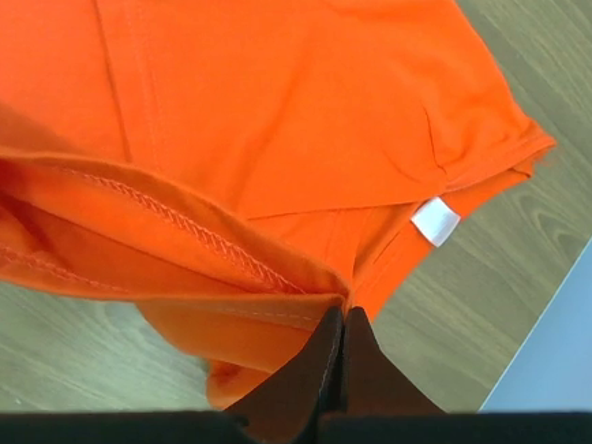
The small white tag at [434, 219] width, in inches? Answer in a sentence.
The real width of the small white tag at [434, 219] is roughly 1.1 in.
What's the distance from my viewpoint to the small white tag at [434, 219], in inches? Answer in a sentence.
The camera sees the small white tag at [434, 219] at a depth of 14.3 in.
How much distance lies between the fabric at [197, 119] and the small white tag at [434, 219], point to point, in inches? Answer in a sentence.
Measured in 3D, the distance from the fabric at [197, 119] to the small white tag at [434, 219] is 6.4 in.
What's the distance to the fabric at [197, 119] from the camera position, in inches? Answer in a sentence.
The estimated depth of the fabric at [197, 119] from the camera is 11.6 in.
